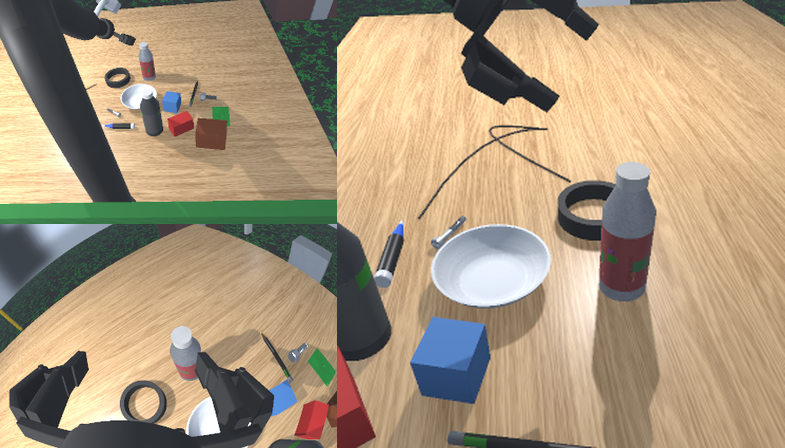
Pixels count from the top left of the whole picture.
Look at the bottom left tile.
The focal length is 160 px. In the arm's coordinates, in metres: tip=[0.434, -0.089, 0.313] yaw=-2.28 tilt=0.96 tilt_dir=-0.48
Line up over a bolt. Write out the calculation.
Bolt: at (296, 353)
Spot straight below the gripper: (179, 402)
Offset right in the picture ~ 0.274 m
Offset up in the picture ~ 0.044 m
Picture right, in the arm's axes = (cos(yaw), sin(yaw)) = (cos(-2.28), sin(-2.28)) = (-0.651, -0.759)
Picture up, in the arm's axes = (-sin(yaw), cos(yaw)) = (0.759, -0.651)
Move = offset right * picture right + offset up * picture up = 0.274 * (-0.651, -0.759) + 0.044 * (0.759, -0.651) = (-0.145, -0.237) m
Target = tip + move = (0.434, -0.089) + (-0.145, -0.237) = (0.289, -0.326) m
Length of the move = sqrt((-0.145)**2 + (-0.237)**2) = 0.278 m
Lined up before the move (within 0.02 m)? 0.278 >= 0.02, so no
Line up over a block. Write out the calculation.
Block: at (283, 397)
Spot straight below the gripper: (179, 402)
Offset right in the picture ~ 0.194 m
Offset up in the picture ~ -0.039 m (measured parallel to the ground, though from here the point appears above the landing spot)
Picture right, in the arm's axes = (cos(yaw), sin(yaw)) = (cos(-2.28), sin(-2.28)) = (-0.651, -0.759)
Picture up, in the arm's axes = (-sin(yaw), cos(yaw)) = (0.759, -0.651)
Move = offset right * picture right + offset up * picture up = 0.194 * (-0.651, -0.759) + (-0.039) * (0.759, -0.651) = (-0.156, -0.122) m
Target = tip + move = (0.434, -0.089) + (-0.156, -0.122) = (0.278, -0.211) m
Length of the move = sqrt((-0.156)**2 + (-0.122)**2) = 0.198 m
Lined up before the move (within 0.02 m)? 0.198 >= 0.02, so no
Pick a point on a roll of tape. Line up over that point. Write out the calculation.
Roll of tape: at (132, 390)
Spot straight below the gripper: (179, 402)
Offset right in the picture ~ -0.098 m
Offset up in the picture ~ 0.029 m
Picture right, in the arm's axes = (cos(yaw), sin(yaw)) = (cos(-2.28), sin(-2.28)) = (-0.651, -0.759)
Picture up, in the arm's axes = (-sin(yaw), cos(yaw)) = (0.759, -0.651)
Move = offset right * picture right + offset up * picture up = -0.098 * (-0.651, -0.759) + 0.029 * (0.759, -0.651) = (0.086, 0.056) m
Target = tip + move = (0.434, -0.089) + (0.086, 0.056) = (0.520, -0.033) m
Length of the move = sqrt(0.086**2 + 0.056**2) = 0.103 m
Lined up before the move (within 0.02 m)? 0.103 >= 0.02, so no
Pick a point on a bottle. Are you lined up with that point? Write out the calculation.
Bottle: at (185, 353)
Spot straight below the gripper: (179, 402)
Offset right in the picture ~ 0.030 m
Offset up in the picture ~ 0.051 m
Picture right, in the arm's axes = (cos(yaw), sin(yaw)) = (cos(-2.28), sin(-2.28)) = (-0.651, -0.759)
Picture up, in the arm's axes = (-sin(yaw), cos(yaw)) = (0.759, -0.651)
Move = offset right * picture right + offset up * picture up = 0.030 * (-0.651, -0.759) + 0.051 * (0.759, -0.651) = (0.019, -0.056) m
Target = tip + move = (0.434, -0.089) + (0.019, -0.056) = (0.453, -0.145) m
Length of the move = sqrt(0.019**2 + (-0.056)**2) = 0.059 m
Lined up (within 0.02 m)? 0.059 >= 0.02, so no
